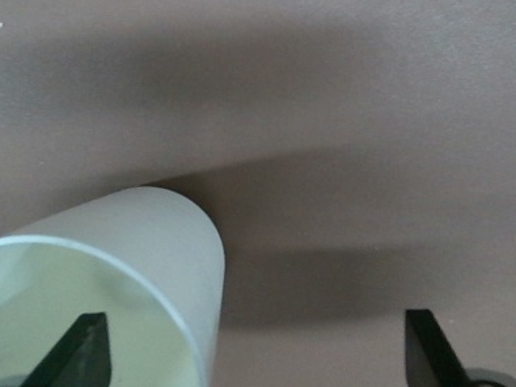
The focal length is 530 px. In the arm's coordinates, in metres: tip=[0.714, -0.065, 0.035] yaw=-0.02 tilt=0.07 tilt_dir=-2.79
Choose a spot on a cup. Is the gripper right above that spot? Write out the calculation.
Cup: pixel (135, 254)
Where the gripper would land: (268, 274)
Error right in the image ≈ -0.024 m
Error up in the image ≈ 0.036 m
Image right, in the arm's axes = (cos(yaw), sin(yaw)) = (cos(-0.02), sin(-0.02)) = (1.000, -0.020)
Image up, in the arm's axes = (-sin(yaw), cos(yaw)) = (0.020, 1.000)
Move = error right · image right + error up · image up = -0.024 · (1.000, -0.020) + 0.036 · (0.020, 1.000) = (-0.023, 0.036) m
Goal = tip + move = (0.714, -0.065) + (-0.023, 0.036) = (0.691, -0.029) m
Length of the move = √((-0.023)² + 0.036²) = 0.043 m
Lined up (within 0.02 m)? 0.043 ≥ 0.02, so no
